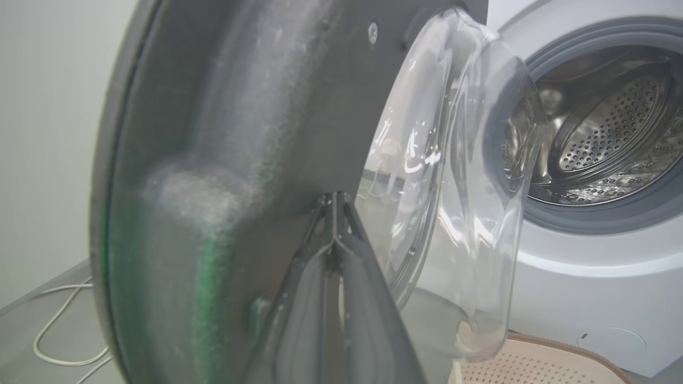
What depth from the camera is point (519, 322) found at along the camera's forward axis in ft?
1.910

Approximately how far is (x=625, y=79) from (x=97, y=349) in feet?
4.650

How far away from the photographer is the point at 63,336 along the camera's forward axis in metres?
0.579

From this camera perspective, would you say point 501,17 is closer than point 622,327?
Yes

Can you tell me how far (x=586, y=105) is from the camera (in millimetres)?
665

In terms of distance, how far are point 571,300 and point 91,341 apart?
1.060 m

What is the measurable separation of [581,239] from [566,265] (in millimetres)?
62

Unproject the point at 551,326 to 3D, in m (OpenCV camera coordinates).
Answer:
(0.464, 0.313, 0.549)

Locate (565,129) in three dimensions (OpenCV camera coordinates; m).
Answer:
(0.629, -0.154, 0.707)

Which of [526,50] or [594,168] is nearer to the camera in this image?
[526,50]

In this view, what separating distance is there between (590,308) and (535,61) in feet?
1.611

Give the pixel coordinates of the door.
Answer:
[240, 121]

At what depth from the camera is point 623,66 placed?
59.3 centimetres

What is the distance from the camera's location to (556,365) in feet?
1.511

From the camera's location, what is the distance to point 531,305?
54.8 centimetres

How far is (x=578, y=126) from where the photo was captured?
2.269 ft

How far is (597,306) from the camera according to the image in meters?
0.483

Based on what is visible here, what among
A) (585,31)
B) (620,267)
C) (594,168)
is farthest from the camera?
(594,168)
